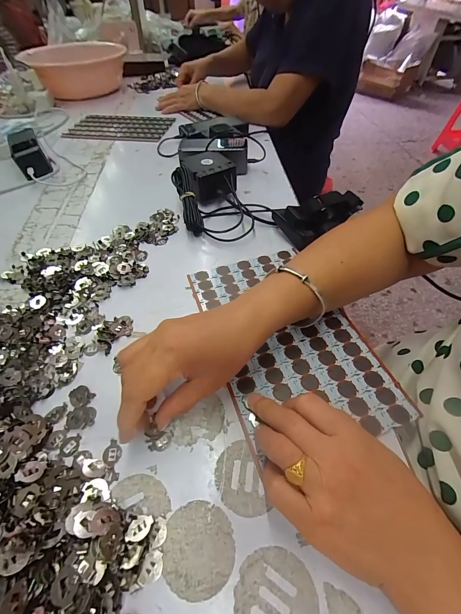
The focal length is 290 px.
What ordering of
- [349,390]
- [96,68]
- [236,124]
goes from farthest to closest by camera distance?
[96,68]
[236,124]
[349,390]

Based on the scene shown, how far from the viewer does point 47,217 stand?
486 mm

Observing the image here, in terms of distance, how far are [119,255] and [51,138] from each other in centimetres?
52.0

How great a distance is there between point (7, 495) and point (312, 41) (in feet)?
2.829

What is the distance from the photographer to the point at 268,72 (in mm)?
697

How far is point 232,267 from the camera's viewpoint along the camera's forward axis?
15.58 inches

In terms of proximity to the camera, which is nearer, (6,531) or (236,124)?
(6,531)

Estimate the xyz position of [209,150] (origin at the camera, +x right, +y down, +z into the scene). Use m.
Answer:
(-0.039, -0.283, 0.522)

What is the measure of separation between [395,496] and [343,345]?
0.504 ft

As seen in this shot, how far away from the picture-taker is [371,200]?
1.895 metres

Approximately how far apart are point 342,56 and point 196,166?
46.3cm

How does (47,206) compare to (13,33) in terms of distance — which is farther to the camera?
(13,33)

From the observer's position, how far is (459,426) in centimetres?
22.6

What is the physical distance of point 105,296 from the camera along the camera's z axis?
1.202 feet

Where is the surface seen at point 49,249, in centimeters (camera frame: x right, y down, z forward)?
(-26.7, -8.4, 42.4)

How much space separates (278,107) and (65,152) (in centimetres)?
50.9

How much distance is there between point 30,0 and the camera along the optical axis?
1.145 m

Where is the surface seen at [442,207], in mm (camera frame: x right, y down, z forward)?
(185, -87, 256)

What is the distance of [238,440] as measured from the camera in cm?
25.9

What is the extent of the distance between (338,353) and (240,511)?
0.569ft

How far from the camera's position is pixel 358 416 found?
10.60 inches

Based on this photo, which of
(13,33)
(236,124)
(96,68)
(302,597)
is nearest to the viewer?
(302,597)

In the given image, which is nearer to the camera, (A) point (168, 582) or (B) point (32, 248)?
(A) point (168, 582)
